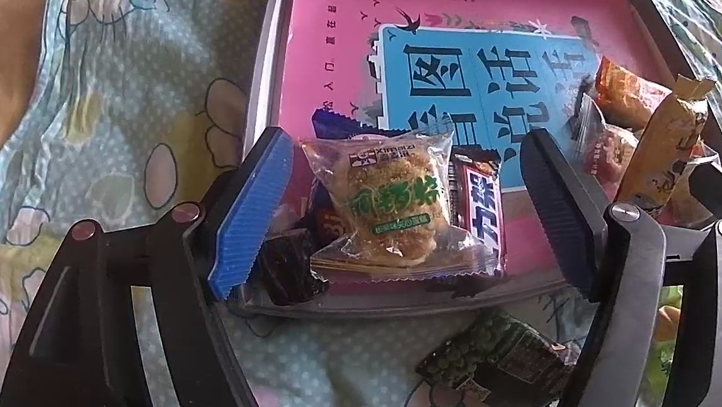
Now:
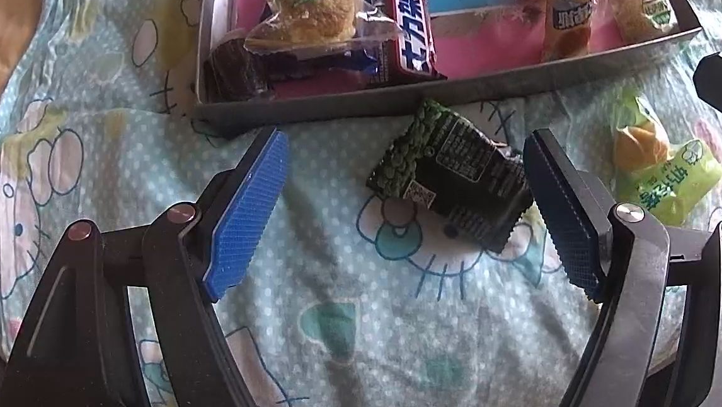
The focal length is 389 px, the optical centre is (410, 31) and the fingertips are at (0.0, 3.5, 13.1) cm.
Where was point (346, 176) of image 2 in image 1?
[397, 365]
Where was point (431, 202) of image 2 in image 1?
[485, 397]
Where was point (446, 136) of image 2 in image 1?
[512, 346]
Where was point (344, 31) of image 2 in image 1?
[427, 251]
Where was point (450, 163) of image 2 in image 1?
[510, 369]
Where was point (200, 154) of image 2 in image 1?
[241, 345]
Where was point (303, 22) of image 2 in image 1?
[386, 251]
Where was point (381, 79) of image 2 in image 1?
[448, 281]
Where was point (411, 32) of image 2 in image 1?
[485, 229]
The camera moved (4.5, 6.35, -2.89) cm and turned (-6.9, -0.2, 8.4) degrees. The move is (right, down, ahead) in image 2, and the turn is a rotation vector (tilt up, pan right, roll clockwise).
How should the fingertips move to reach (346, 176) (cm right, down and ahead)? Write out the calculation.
Match in image 1: (397, 365)
Lens distortion: too large to triangulate
Depth ≈ 17.0 cm
Right of the camera ≈ -3.0 cm
Down from the camera ≈ 6.7 cm
From the fingertips = (right, down, depth) - fingertips = (-3.0, 6.7, 17.0) - (0.0, 3.5, 13.1) = (-3.0, 3.2, 3.9) cm
Would the fingertips close on that exact spot? no
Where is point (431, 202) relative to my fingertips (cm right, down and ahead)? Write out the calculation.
Match in image 1: (485, 397)
Lens distortion: too large to triangulate
Depth ≈ 15.5 cm
Right of the camera ≈ 0.9 cm
Down from the camera ≈ 7.3 cm
From the fingertips = (right, down, depth) - fingertips = (0.9, 7.3, 15.5) - (0.0, 3.5, 13.1) = (0.9, 3.8, 2.4) cm
Would the fingertips close on that exact spot? no
